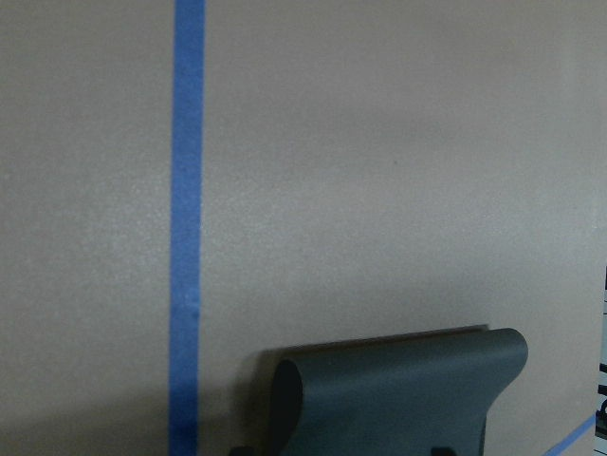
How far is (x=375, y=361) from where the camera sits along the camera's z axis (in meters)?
0.177

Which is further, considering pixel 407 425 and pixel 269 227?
pixel 407 425

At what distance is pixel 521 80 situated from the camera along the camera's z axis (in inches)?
10.76

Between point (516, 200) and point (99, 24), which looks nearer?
point (99, 24)

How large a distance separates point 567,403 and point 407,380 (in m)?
0.270

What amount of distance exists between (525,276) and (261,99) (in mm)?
234

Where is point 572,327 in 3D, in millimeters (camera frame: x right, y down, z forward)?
(223, 84, 362)

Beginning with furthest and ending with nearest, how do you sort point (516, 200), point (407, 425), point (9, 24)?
1. point (516, 200)
2. point (407, 425)
3. point (9, 24)

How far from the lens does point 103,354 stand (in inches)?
4.86

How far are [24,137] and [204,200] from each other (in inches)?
2.02

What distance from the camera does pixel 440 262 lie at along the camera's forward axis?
0.229m

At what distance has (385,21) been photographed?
0.621 ft

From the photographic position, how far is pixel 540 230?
0.306 m

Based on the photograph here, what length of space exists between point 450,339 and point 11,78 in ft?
0.665

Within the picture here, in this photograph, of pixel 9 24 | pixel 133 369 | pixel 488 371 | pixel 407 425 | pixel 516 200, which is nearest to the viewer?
pixel 9 24

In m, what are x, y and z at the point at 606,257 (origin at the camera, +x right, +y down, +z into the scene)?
(0.282, 0.029, 0.406)

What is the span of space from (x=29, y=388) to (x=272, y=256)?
0.082m

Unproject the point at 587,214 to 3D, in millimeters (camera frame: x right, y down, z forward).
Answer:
(238, -10, 365)

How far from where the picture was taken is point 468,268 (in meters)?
0.248

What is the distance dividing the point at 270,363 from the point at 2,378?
0.084m

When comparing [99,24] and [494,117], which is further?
[494,117]

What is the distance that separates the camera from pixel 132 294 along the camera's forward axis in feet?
0.418

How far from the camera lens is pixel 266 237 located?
0.515 feet
